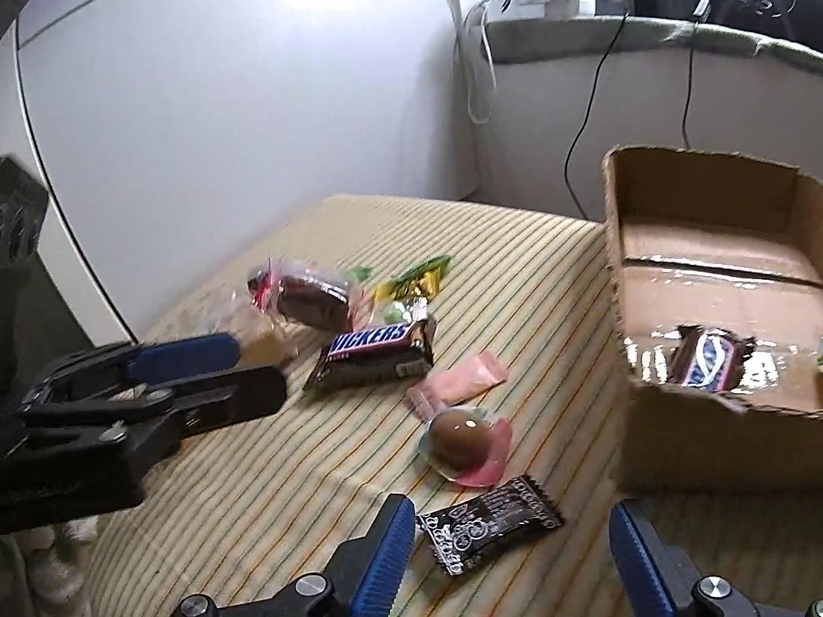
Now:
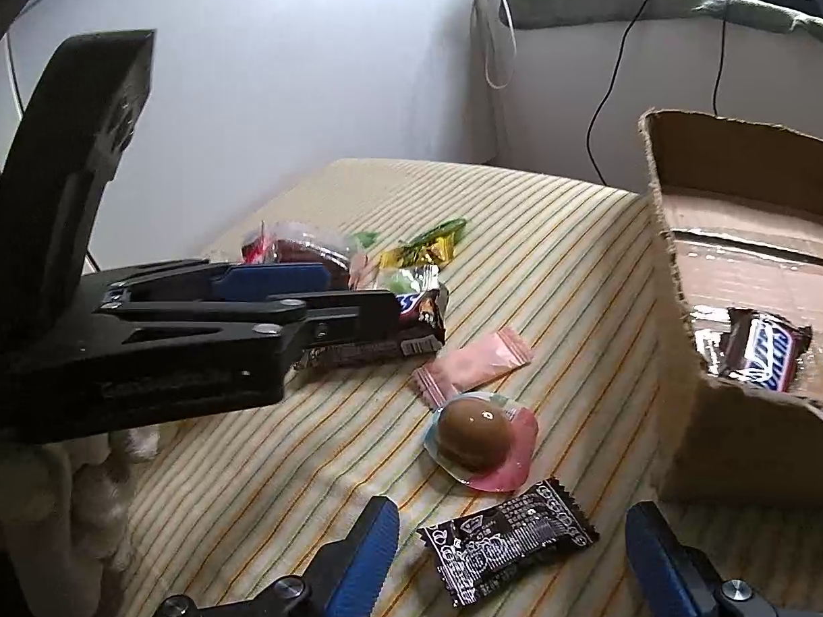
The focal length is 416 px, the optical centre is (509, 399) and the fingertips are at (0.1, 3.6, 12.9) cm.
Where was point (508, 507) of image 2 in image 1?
[488, 497]
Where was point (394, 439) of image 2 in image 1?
[392, 446]
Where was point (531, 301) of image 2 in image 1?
[508, 327]
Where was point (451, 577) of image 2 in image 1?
[442, 554]
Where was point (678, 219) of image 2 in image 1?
[640, 248]
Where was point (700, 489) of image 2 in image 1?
[651, 478]
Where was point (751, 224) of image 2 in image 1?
[709, 248]
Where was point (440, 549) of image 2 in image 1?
[432, 532]
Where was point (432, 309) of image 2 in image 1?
[422, 336]
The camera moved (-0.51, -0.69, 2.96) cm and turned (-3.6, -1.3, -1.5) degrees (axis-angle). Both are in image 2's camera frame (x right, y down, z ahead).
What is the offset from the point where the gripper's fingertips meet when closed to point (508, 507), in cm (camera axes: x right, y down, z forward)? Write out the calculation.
Match in image 1: (488, 497)
Lens distortion: small
Corrected for the turn = (488, 497) rotated by (3.6, 1.3, 1.5) degrees = (495, 469)
Disparity in y = 469 - 507 = -38 px
Pixels from centre = 469 - 399 = 70 px
Depth = (focal length * move down - pixels from centre * move ahead) / disparity = (416 * (-0.69) - 70 * 2.96) / (-38) = (-287.04 - 207.2) / (-38) = -494.24 / (-38) = 13.0 cm
Right of the camera = (x - centre x) * depth / focal length = (508 - 509) * 13.0 / 416 = 0.0 cm
Down from the camera = (y - centre y) * depth / focal length = (507 - 399) * 13.0 / 416 = 3.4 cm
Offset = (right, down, depth) - fingertips = (0.0, 3.4, 13.0) - (0.1, 3.6, 12.9) = (-0.1, -0.2, 0.1) cm
Would the fingertips close on that exact spot? yes
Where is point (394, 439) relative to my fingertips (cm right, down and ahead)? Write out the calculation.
Match in image 1: (392, 446)
Lens distortion: small
Corrected for the turn = (392, 446) rotated by (3.6, 1.3, 1.5) degrees = (402, 417)
Disparity in y = 417 - 439 = -22 px
Pixels from centre = 417 - 399 = 18 px
Depth = (focal length * move down - pixels from centre * move ahead) / disparity = (416 * (-0.69) - 18 * 2.96) / (-22) = (-287.04 - 53.28) / (-22) = -340.32 / (-22) = 15.5 cm
Right of the camera = (x - centre x) * depth / focal length = (394 - 509) * 15.5 / 416 = -4.3 cm
Down from the camera = (y - centre y) * depth / focal length = (439 - 399) * 15.5 / 416 = 1.5 cm
Offset = (right, down, depth) - fingertips = (-4.3, 1.5, 15.5) - (0.1, 3.6, 12.9) = (-4.4, -2.1, 2.6) cm
Would the fingertips close on that exact spot? no
